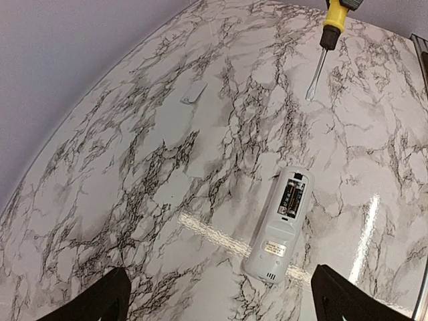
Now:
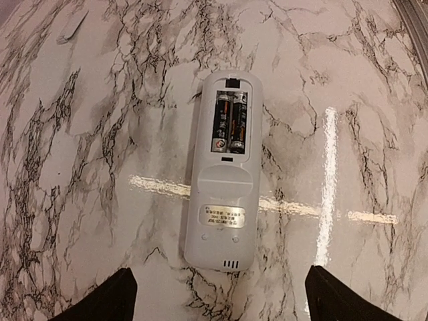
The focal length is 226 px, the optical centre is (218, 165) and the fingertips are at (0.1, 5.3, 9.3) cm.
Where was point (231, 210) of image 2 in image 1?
[280, 246]
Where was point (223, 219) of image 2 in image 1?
[274, 250]
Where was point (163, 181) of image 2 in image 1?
[243, 222]
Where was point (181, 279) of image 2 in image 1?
[236, 281]
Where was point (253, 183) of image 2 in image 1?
[295, 235]
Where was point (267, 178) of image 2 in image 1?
[303, 236]
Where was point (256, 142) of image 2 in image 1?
[303, 213]
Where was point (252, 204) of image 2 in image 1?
[291, 246]
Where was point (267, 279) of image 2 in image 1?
[287, 294]
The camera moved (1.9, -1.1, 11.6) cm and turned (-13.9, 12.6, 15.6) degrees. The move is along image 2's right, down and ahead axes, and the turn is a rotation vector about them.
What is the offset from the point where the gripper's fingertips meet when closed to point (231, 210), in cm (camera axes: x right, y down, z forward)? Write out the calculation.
In image 1: (280, 246)
Lens distortion: too large to triangulate
Depth ≈ 13.1 cm
Right of the camera = (x - centre x) * depth / focal length = (231 - 218) * 13.1 / 226 = 0.8 cm
Down from the camera = (y - centre y) * depth / focal length = (210 - 165) * 13.1 / 226 = 2.6 cm
From the fingertips = (right, down, depth) - fingertips = (0.8, 2.6, 13.1) - (0.1, 5.3, 9.3) = (0.7, -2.7, 3.8) cm
Would closing now pinch that exact spot? no
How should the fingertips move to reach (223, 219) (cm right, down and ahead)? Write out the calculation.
In image 1: (274, 250)
Lens distortion: too large to triangulate
Depth ≈ 13.0 cm
Right of the camera = (x - centre x) * depth / focal length = (223 - 218) * 13.0 / 226 = 0.3 cm
Down from the camera = (y - centre y) * depth / focal length = (219 - 165) * 13.0 / 226 = 3.1 cm
From the fingertips = (right, down, depth) - fingertips = (0.3, 3.1, 13.0) - (0.1, 5.3, 9.3) = (0.2, -2.2, 3.7) cm
Would closing now pinch that exact spot? no
